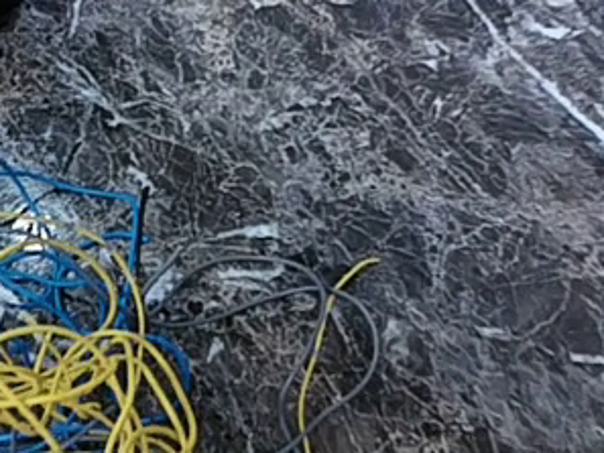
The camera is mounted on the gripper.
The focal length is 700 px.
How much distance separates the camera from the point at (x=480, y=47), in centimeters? 31.2 centimeters
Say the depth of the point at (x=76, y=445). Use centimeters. 22.1 centimeters
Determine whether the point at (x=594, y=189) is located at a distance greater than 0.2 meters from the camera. yes
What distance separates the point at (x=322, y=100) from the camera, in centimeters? 29.3 centimeters
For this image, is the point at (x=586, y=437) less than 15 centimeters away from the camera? no
